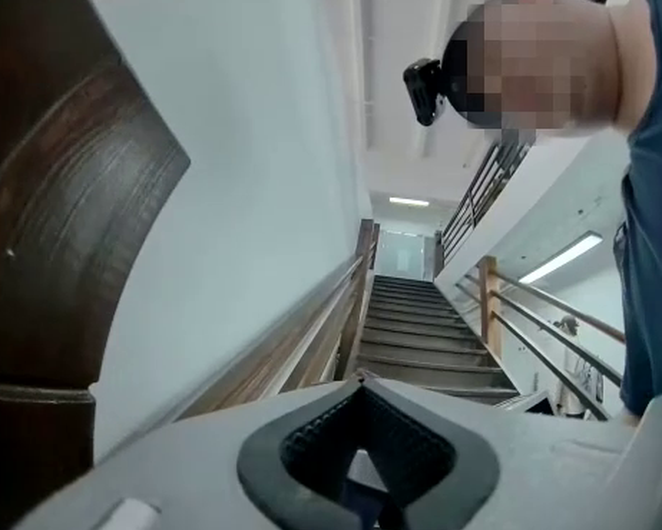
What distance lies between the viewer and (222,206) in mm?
372

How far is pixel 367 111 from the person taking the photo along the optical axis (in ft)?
13.88

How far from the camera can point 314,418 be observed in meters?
0.07

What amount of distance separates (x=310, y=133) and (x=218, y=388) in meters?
0.76

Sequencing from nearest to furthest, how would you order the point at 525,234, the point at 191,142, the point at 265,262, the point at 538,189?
the point at 191,142 < the point at 265,262 < the point at 538,189 < the point at 525,234

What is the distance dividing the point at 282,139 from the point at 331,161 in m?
0.51

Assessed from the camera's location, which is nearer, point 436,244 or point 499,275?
point 499,275

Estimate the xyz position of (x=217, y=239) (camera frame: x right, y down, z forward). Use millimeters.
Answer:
(-201, -45, 369)

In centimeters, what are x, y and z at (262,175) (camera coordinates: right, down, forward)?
(-15.9, -20.4, 48.0)

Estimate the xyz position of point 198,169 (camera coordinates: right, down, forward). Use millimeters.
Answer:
(-207, -146, 304)

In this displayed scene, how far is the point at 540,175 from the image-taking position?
107.4cm

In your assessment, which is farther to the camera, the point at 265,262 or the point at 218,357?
the point at 265,262

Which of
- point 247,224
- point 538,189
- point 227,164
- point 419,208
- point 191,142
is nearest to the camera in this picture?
point 191,142

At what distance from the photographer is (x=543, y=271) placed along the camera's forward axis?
171.0 centimetres

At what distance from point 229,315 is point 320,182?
2.159 ft

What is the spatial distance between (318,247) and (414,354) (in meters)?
1.37

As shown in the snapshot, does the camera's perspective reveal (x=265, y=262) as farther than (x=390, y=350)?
No

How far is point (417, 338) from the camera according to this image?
1.93m

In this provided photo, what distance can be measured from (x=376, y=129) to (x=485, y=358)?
5100 millimetres

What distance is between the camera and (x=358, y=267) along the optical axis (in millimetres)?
2132

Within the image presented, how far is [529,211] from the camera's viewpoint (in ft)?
4.11

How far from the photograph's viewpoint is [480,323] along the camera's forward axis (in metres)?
1.94

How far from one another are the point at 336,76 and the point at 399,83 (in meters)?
4.03
